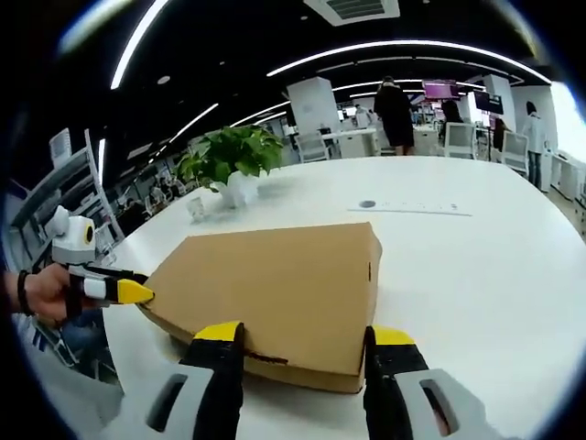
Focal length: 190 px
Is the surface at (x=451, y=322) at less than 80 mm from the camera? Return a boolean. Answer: False
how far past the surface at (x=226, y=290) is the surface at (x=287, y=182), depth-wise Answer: 650 mm.
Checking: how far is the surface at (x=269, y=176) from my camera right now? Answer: 1028 mm.
